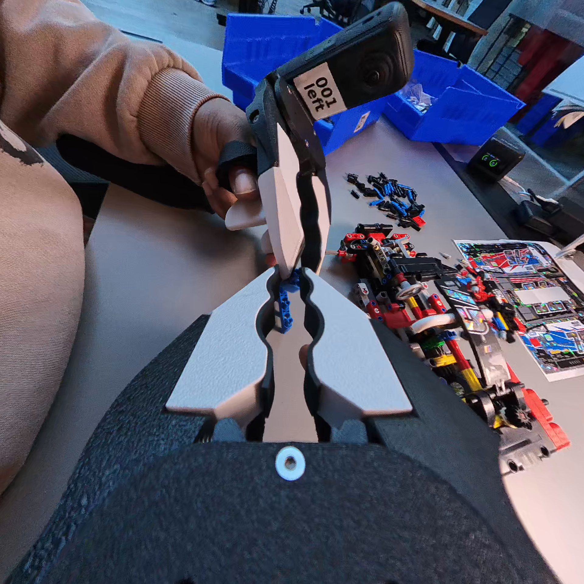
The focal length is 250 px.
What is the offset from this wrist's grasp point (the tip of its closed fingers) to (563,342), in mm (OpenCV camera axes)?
(330, 76, 146)

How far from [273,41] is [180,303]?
1.604ft

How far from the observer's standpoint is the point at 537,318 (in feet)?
1.029

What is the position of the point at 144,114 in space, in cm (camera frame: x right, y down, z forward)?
(-12.9, -15.5, 21.4)

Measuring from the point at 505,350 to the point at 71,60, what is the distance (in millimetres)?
503

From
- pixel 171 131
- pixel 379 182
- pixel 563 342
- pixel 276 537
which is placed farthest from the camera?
pixel 379 182

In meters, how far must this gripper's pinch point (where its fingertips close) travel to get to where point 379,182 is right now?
0.322

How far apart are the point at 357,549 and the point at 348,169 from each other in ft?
1.454

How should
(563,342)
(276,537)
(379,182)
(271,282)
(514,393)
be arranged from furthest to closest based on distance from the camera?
(379,182), (563,342), (514,393), (271,282), (276,537)

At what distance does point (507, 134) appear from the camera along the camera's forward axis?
342.4 cm

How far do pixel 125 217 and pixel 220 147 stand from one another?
0.125 metres

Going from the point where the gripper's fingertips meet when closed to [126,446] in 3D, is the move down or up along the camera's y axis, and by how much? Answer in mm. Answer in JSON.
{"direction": "down", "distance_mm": 50}

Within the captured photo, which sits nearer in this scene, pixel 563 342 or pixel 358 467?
pixel 358 467

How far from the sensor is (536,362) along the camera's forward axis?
0.896 feet

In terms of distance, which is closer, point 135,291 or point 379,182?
point 135,291

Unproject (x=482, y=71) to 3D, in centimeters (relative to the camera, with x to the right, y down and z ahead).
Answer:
(311.9, -359.6, 400.4)

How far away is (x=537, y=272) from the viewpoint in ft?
1.178

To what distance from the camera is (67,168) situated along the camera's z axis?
26.1cm

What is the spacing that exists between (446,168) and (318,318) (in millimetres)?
575

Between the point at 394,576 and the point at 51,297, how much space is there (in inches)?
8.38

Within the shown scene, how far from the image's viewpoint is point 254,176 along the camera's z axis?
0.165m

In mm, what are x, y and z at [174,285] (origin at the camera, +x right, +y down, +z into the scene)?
(-103, -5, 215)

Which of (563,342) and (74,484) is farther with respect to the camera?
(563,342)

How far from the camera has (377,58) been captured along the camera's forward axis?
0.162 meters

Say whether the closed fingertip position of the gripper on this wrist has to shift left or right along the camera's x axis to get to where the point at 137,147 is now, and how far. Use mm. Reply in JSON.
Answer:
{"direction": "left", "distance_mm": 150}

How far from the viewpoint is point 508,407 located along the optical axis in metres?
0.169

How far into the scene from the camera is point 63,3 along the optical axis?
0.211 m
